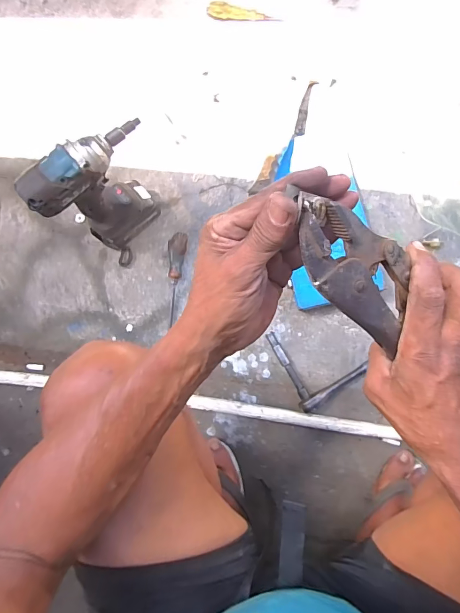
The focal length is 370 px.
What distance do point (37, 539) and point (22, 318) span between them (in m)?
0.497

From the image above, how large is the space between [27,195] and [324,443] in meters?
0.578

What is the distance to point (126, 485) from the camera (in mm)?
321

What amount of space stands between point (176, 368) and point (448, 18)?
2.819ft

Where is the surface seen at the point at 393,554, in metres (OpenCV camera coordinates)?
(0.171, 0.254, 0.409)

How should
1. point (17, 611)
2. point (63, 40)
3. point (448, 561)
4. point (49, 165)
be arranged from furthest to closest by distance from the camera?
point (63, 40)
point (49, 165)
point (448, 561)
point (17, 611)

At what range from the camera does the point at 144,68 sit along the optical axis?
0.697m

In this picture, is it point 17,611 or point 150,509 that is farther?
point 150,509

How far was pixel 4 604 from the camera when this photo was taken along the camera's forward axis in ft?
0.878

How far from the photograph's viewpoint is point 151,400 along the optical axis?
294 millimetres

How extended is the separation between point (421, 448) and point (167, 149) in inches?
25.25

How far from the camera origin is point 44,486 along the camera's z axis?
0.986ft

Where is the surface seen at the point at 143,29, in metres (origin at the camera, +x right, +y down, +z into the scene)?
(-0.179, -0.573, 0.713)

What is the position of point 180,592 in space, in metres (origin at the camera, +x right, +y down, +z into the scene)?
(-0.045, 0.270, 0.397)

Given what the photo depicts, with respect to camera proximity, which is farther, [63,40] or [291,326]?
[63,40]

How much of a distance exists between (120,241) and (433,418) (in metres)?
0.561

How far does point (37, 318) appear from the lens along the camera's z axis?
0.705 metres

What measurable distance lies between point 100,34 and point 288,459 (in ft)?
2.931

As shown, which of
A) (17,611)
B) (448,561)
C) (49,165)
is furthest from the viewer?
(49,165)

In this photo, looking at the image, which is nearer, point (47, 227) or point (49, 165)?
point (49, 165)

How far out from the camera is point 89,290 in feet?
2.301

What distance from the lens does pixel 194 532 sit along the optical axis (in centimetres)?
39.3

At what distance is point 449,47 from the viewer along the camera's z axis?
2.112ft
